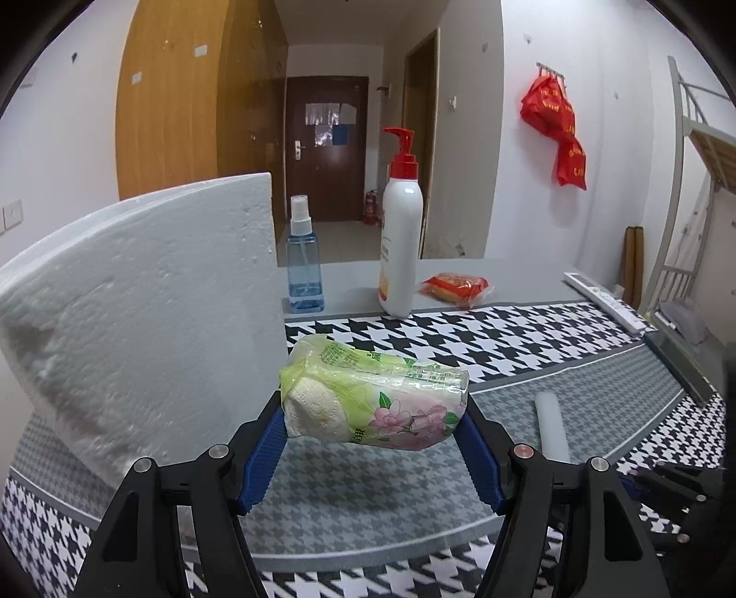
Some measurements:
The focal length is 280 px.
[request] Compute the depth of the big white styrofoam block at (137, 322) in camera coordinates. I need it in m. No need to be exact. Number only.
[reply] 0.07
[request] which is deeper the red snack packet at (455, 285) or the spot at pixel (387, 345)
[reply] red snack packet at (455, 285)
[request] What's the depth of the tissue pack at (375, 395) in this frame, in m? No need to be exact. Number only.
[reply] 0.10
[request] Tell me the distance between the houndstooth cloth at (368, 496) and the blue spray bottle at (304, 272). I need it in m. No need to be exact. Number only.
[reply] 0.23
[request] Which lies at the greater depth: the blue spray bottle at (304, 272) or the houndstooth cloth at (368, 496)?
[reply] blue spray bottle
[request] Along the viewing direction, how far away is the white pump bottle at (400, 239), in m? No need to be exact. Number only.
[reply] 0.27
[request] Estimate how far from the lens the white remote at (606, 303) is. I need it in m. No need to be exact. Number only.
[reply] 0.34
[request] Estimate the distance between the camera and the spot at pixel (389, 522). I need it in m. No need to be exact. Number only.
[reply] 0.13
